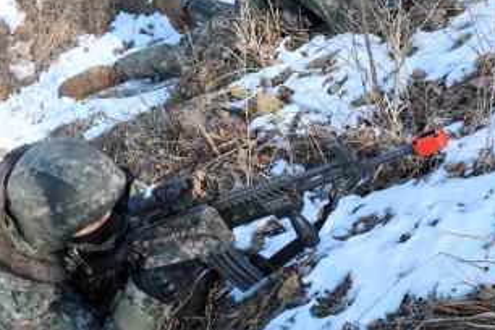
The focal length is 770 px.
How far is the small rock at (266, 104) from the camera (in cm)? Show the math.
Endpoints: (246, 110), (280, 101)
True span ≈ 16.4 cm
Apparent span = √((280 − 246)² + (110 − 101)²) = 35 px
Distance = focal length × true span / apparent span = 770 × 16.4 / 35 = 360.8 cm
